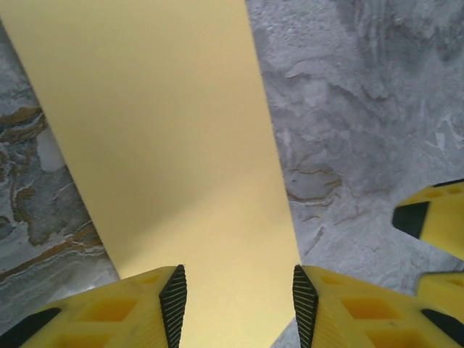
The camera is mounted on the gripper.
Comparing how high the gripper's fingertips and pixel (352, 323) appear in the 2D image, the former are higher.
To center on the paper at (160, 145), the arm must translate left.
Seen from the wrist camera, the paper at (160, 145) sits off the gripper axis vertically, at 0.034 m up.
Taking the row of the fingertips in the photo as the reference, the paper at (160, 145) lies above it.
